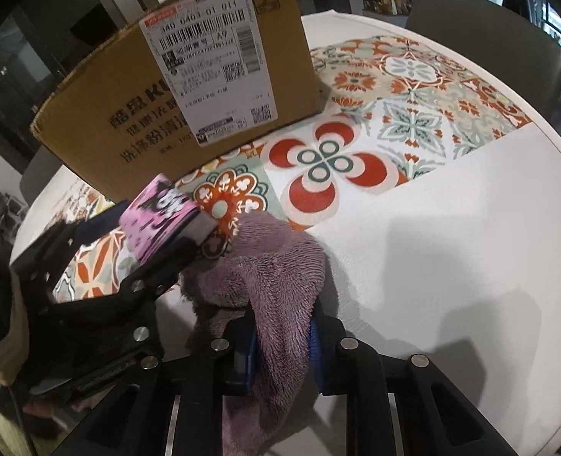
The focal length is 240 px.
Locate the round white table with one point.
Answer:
[470, 222]

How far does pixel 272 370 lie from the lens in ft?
0.283

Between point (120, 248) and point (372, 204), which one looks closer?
point (372, 204)

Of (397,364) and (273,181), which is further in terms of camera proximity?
(273,181)

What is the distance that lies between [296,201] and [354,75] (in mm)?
190

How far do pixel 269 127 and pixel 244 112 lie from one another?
30 mm

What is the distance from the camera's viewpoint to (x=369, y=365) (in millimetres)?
64

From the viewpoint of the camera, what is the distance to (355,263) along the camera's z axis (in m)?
0.133

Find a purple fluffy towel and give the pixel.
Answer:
(267, 279)

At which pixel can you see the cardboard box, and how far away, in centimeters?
(187,88), 14.1 centimeters

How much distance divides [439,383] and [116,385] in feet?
0.349

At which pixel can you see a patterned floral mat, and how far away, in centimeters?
(355,134), 18.0 centimeters

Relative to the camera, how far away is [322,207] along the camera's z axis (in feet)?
0.513

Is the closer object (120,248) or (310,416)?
(310,416)

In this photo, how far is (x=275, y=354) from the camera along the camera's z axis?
88 millimetres

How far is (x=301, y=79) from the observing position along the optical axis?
0.543ft

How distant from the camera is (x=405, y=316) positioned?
0.364 feet

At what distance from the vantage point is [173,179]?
0.684ft

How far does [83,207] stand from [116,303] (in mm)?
312

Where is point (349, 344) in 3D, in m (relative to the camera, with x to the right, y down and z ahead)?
(0.025, 0.042, 0.076)

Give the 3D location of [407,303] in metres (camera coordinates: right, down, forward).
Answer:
(0.071, 0.042, 0.114)
